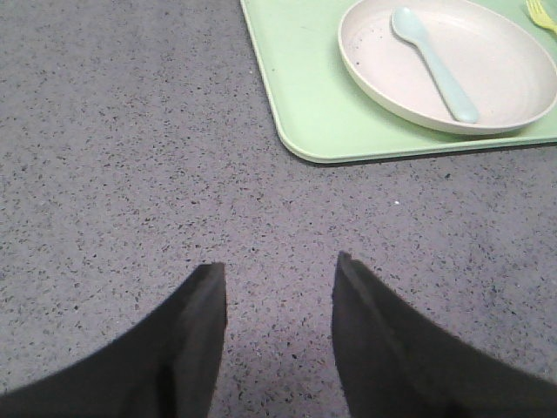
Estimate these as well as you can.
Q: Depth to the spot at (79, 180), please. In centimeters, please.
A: About 29.1 cm.
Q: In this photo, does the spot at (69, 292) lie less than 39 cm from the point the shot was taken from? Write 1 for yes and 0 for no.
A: 1
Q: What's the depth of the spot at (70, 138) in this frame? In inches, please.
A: Estimated at 12.3 in.
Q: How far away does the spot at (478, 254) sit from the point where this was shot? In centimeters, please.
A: 29.0 cm, roughly.
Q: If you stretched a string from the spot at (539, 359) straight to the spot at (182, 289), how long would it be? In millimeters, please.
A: Just about 244 mm.
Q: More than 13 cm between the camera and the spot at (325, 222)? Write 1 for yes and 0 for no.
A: 1
